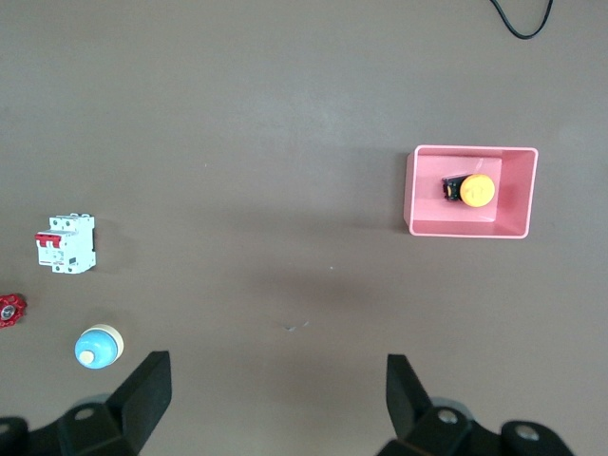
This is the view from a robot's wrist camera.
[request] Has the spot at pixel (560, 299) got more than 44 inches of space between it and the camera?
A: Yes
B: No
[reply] B
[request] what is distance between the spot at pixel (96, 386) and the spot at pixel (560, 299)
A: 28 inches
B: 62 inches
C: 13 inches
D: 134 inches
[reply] A
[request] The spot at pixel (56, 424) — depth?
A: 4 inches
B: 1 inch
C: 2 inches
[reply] A
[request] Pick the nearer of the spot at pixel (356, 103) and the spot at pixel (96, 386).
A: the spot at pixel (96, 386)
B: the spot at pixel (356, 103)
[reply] B
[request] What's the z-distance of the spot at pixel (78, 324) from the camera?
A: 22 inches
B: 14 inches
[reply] A
